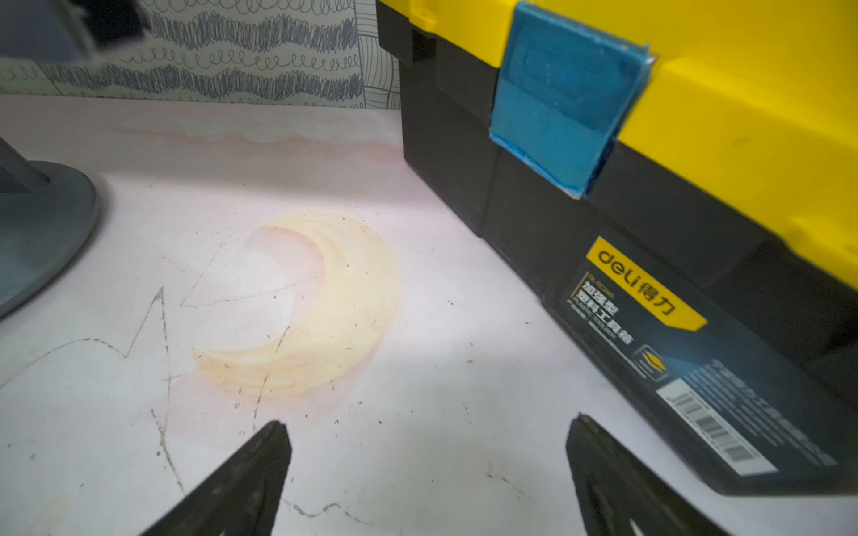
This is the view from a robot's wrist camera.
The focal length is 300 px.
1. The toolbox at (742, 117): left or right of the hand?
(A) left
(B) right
(B)
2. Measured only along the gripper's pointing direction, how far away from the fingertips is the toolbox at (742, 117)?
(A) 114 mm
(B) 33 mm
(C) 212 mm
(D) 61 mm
(B)
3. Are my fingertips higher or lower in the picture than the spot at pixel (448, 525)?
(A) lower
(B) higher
(B)
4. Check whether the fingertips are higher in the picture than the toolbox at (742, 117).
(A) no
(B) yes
(A)
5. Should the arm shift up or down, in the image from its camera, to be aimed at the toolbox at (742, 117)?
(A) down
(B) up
(B)
